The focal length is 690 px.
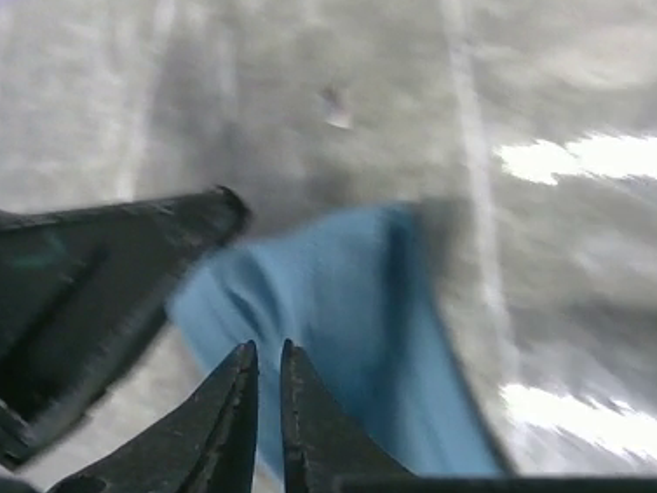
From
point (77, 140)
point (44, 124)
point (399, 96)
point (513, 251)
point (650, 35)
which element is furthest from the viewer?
point (44, 124)

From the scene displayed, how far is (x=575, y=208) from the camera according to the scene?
0.148 meters

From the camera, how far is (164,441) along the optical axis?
90 mm

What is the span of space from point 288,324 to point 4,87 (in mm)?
342

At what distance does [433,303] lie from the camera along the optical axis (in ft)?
0.596

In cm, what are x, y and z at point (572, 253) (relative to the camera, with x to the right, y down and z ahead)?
(5.2, 0.2, 15.0)

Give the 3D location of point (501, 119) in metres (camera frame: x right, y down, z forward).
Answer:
(0.039, -0.029, 0.159)

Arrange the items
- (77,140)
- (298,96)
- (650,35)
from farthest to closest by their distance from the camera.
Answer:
(77,140)
(298,96)
(650,35)

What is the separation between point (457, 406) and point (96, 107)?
9.56 inches

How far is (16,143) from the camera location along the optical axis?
1.469ft

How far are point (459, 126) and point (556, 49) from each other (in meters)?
0.030

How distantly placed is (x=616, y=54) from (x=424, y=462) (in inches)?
4.52

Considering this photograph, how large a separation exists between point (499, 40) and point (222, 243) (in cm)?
9.0

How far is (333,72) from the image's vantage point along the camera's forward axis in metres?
0.200

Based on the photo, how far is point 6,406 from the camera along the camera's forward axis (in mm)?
176

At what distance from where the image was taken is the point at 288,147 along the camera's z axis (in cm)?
22.1

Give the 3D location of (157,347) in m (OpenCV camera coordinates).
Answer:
(-0.082, 0.048, 0.321)

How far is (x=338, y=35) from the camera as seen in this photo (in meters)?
0.196

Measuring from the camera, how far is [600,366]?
14.8 centimetres

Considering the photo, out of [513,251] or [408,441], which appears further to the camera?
[408,441]

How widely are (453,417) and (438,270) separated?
0.127 feet

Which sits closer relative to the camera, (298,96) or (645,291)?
(645,291)

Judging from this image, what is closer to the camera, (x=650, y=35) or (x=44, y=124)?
(x=650, y=35)
